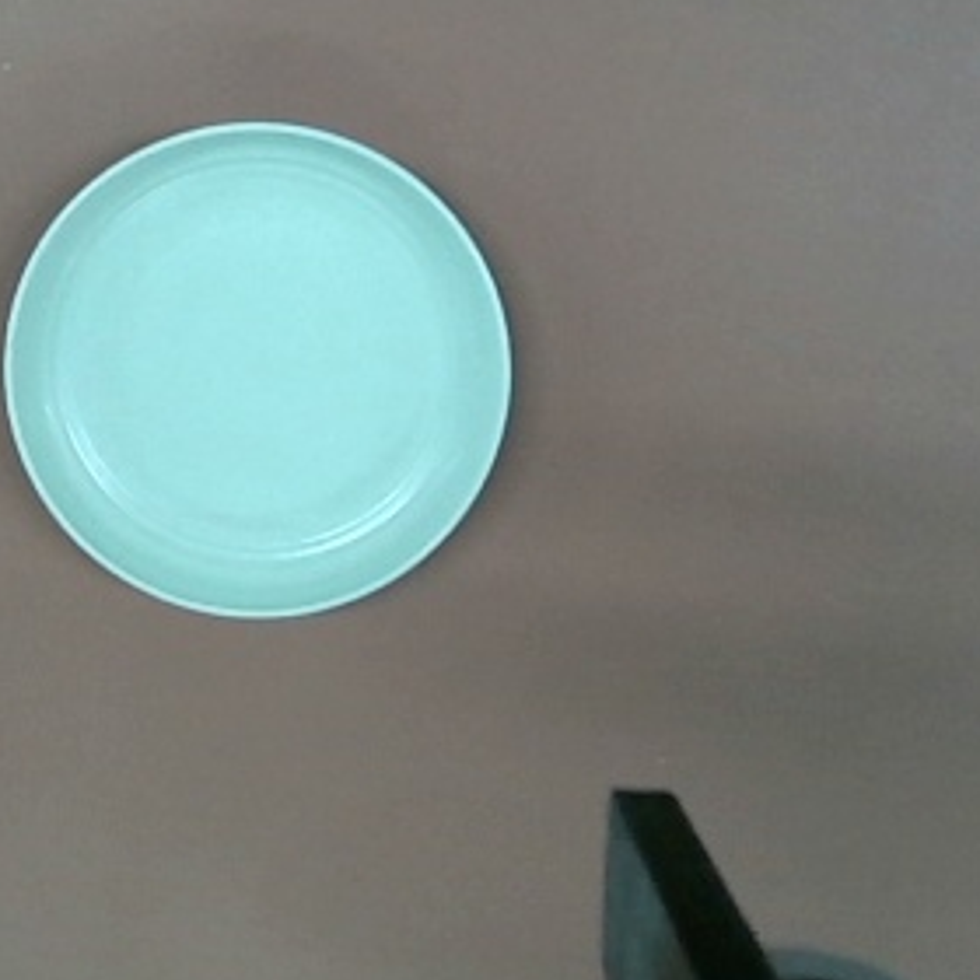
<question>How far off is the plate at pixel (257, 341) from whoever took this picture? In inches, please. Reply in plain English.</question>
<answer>The camera is separated from the plate at pixel (257, 341) by 21.7 in.</answer>
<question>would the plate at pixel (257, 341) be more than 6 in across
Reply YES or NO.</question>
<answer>YES</answer>
